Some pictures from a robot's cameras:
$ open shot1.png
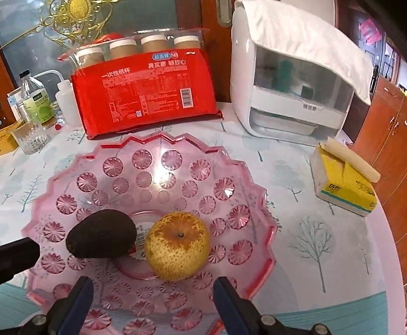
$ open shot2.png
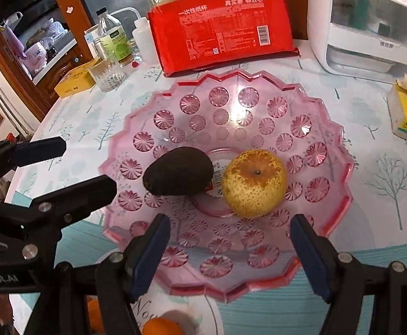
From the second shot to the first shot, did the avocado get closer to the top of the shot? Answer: no
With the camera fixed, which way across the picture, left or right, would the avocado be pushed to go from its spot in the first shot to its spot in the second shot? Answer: right
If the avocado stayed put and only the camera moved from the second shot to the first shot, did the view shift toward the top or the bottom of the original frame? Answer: the top
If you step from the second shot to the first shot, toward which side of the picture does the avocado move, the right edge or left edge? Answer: left edge
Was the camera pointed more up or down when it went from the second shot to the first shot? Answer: up
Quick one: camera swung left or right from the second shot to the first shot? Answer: right
